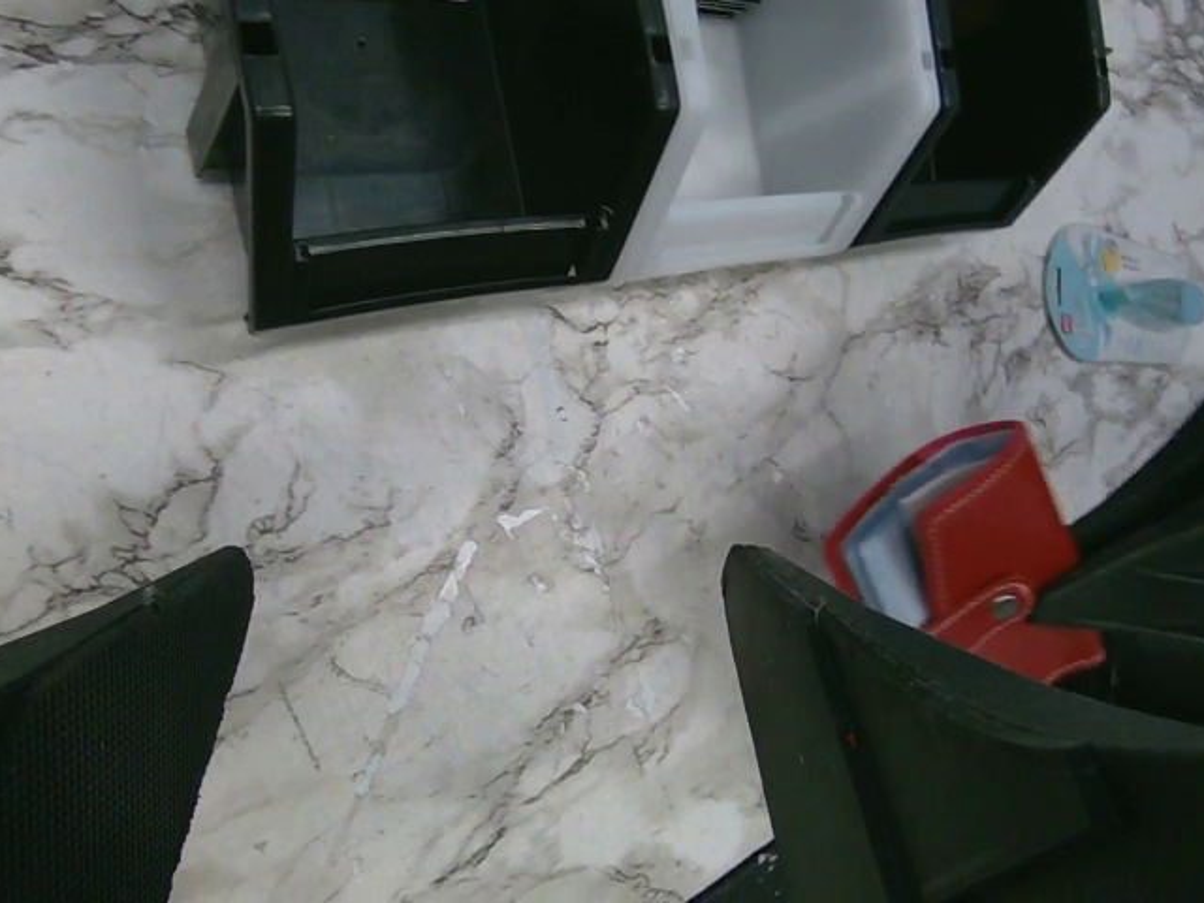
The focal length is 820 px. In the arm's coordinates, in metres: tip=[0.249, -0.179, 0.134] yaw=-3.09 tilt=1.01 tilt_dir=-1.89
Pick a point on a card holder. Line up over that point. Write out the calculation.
Card holder: at (992, 540)
Going straight down, the gripper lands at: (306, 532)
Offset right in the image: about 0.194 m
Offset up in the image: about -0.005 m
Image right, in the arm's axes = (cos(yaw), sin(yaw)) = (cos(-3.09), sin(-3.09)) = (-0.999, -0.052)
Image up, in the arm's axes = (-sin(yaw), cos(yaw)) = (0.052, -0.999)
Move = offset right * image right + offset up * image up = 0.194 * (-0.999, -0.052) + (-0.005) * (0.052, -0.999) = (-0.194, -0.005) m
Goal = tip + move = (0.249, -0.179) + (-0.194, -0.005) = (0.055, -0.184) m
Distance to move = sqrt((-0.194)^2 + (-0.005)^2) = 0.194 m
Lined up already (within 0.02 m)? 0.194 >= 0.02, so no
